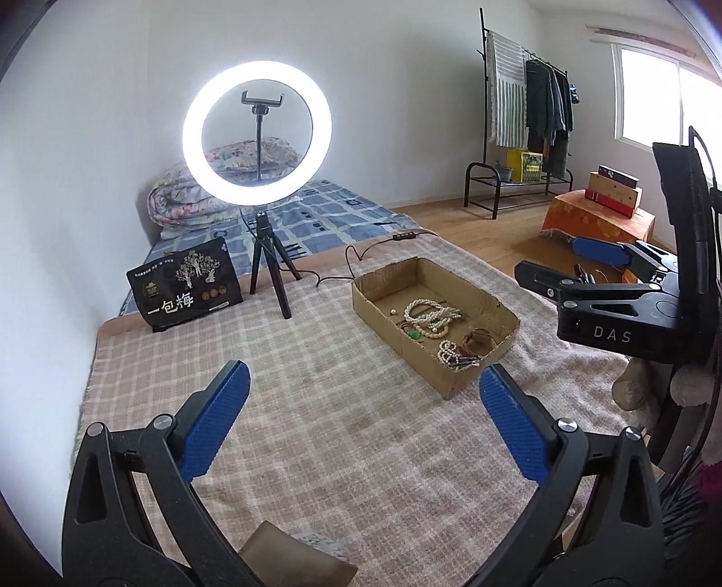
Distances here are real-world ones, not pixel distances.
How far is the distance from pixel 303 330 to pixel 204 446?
0.415 meters

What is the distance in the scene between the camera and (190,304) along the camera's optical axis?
1.610 feet

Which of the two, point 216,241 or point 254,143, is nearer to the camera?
point 216,241

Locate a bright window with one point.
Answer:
(650,100)

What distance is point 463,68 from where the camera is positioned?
1640mm

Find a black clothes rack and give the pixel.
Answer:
(485, 154)

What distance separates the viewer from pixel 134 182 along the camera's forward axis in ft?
2.670

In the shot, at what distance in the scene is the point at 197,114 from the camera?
31.4 centimetres

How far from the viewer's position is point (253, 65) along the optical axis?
0.304 metres

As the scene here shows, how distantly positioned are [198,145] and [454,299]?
52.1cm

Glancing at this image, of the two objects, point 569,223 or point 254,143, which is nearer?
point 254,143

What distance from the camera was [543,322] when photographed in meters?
0.442

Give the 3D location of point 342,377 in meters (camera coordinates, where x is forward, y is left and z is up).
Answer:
(0.387, 0.029, -0.132)

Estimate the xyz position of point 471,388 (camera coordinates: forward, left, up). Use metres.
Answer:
(0.355, -0.155, -0.146)

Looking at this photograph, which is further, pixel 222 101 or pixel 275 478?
pixel 222 101

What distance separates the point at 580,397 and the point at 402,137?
1.920 metres

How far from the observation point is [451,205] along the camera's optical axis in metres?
2.064

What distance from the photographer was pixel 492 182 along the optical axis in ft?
5.883

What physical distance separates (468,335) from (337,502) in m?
0.297
